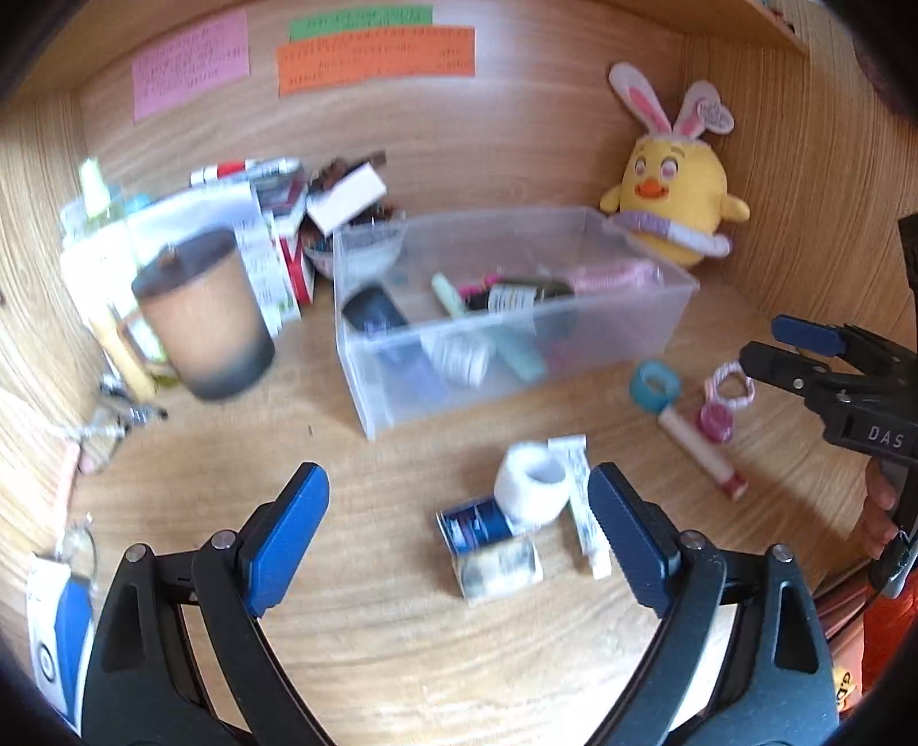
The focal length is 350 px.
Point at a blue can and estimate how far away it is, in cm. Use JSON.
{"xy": [473, 525], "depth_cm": 16.8}
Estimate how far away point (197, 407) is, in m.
0.23
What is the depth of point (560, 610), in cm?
13.8
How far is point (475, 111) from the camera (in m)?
0.32
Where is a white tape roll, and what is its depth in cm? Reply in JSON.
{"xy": [530, 482], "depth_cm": 15.7}
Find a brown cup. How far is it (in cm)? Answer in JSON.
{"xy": [204, 313], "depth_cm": 18.5}
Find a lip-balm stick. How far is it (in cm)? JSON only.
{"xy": [701, 454], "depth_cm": 18.6}
